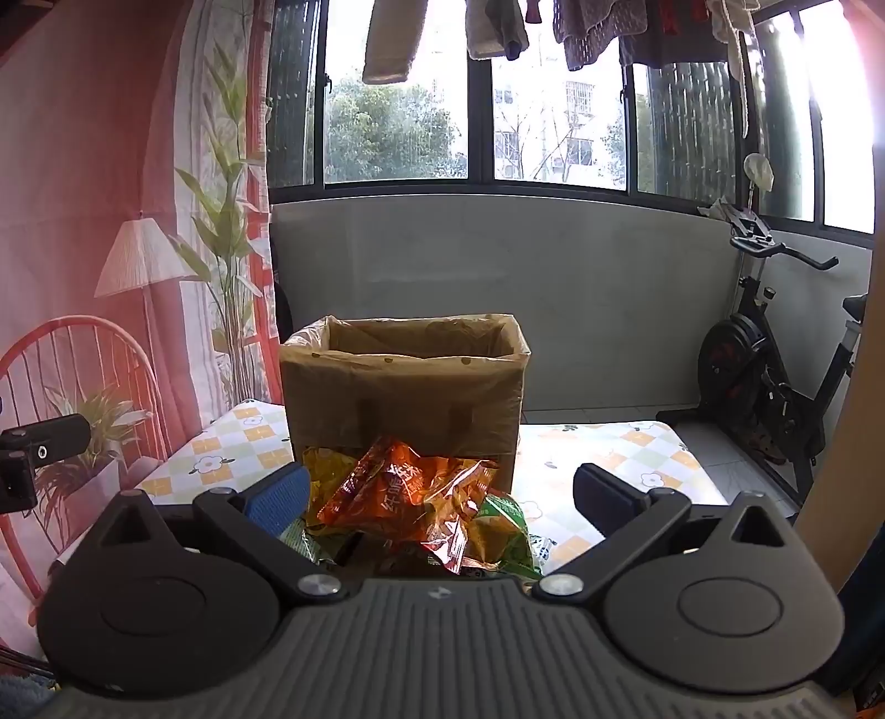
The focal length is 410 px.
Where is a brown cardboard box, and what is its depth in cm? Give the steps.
Location: (441, 383)
Edges: (281, 371), (520, 405)
Size in pixels = √((520 − 281)² + (405 − 371)²) = 241 px
Actual size ≈ 29.3 cm
Distance from the camera = focal length × actual size / size in pixels = 410 × 29.3 / 241 = 49.8 cm
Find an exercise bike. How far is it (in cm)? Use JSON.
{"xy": [748, 395], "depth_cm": 137.0}
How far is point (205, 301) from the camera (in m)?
0.777
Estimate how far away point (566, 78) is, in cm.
153.7
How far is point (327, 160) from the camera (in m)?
1.675
